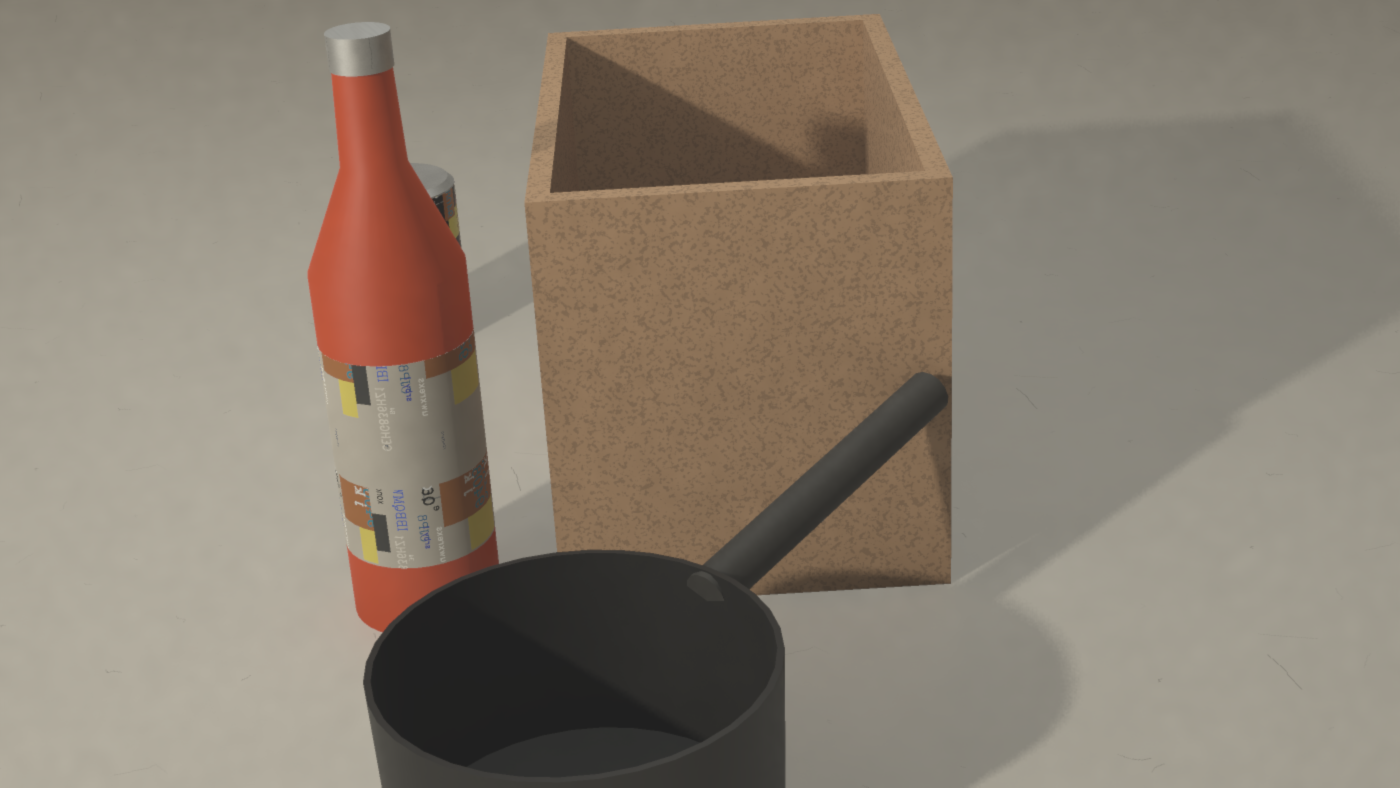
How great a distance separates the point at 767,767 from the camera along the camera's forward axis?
78.3 centimetres

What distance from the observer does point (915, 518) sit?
1003 millimetres

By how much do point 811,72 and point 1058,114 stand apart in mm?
568

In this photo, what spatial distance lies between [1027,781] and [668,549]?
0.230 meters

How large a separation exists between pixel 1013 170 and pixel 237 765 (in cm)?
89.2

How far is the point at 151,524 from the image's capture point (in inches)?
44.16

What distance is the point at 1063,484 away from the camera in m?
1.110

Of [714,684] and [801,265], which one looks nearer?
[714,684]

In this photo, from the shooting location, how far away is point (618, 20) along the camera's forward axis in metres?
2.070

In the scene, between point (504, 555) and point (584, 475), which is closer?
point (584, 475)

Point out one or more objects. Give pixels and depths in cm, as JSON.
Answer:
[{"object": "pot", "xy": [614, 653], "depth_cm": 89.6}]

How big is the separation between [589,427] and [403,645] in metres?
0.179

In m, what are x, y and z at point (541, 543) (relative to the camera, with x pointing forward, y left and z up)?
(1.079, 0.086, -0.081)

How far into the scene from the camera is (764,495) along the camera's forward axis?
39.15 inches

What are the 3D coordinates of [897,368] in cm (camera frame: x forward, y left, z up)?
(96.7, -9.6, 1.2)

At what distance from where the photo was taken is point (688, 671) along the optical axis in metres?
0.886

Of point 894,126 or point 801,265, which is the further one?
point 894,126

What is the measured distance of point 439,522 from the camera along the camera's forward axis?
97.5 centimetres
